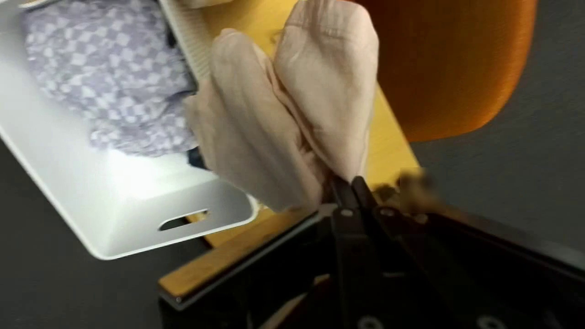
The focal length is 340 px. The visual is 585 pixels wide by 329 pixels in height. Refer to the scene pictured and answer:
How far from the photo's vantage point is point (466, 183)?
1.608 metres

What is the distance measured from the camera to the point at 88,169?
1.868 ft

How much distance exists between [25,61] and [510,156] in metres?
1.729

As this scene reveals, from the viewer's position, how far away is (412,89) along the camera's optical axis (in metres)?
0.682

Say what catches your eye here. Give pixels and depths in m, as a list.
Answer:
- purple checked cloth [110, 87]: 0.450 m

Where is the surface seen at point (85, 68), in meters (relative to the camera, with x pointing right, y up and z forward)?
(-0.272, 0.127, 0.439)

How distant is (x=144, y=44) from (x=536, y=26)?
1434 mm

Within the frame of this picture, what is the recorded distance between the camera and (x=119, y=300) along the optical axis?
0.615 meters

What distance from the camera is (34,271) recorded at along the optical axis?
0.572m

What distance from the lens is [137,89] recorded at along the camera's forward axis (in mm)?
452

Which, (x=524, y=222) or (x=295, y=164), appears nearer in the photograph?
(x=295, y=164)

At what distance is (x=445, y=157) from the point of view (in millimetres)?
1544

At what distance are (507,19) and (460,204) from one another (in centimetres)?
134.2

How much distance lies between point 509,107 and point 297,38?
156.0 cm

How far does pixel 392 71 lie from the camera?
73.1 centimetres

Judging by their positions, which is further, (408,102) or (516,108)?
(516,108)

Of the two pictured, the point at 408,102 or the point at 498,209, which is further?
the point at 498,209

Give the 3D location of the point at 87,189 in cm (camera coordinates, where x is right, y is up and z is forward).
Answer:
(-34.1, -4.0, 55.6)
